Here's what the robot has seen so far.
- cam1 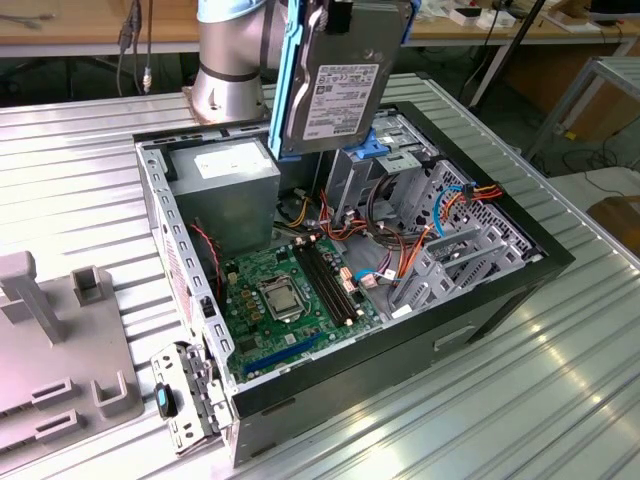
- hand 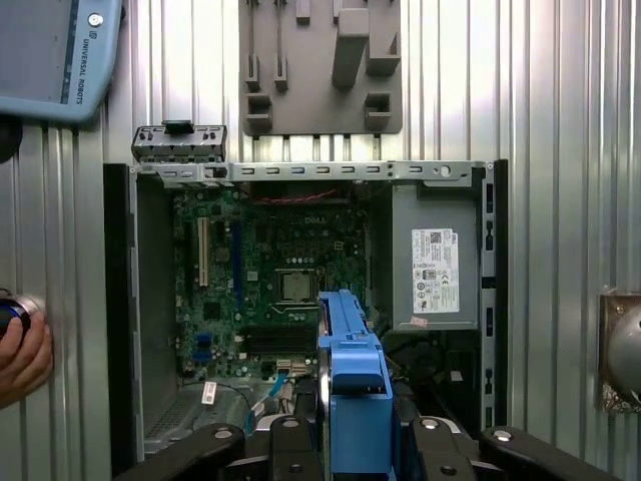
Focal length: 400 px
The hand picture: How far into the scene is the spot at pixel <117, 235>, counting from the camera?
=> 34.8 cm
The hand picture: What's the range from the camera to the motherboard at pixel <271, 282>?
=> 50.4 cm
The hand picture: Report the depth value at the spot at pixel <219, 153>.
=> 39.1 cm
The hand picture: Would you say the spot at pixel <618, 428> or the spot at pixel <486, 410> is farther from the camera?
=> the spot at pixel <618, 428>
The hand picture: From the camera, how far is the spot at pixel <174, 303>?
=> 50.1 cm
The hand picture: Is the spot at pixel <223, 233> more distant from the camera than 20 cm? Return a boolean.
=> true
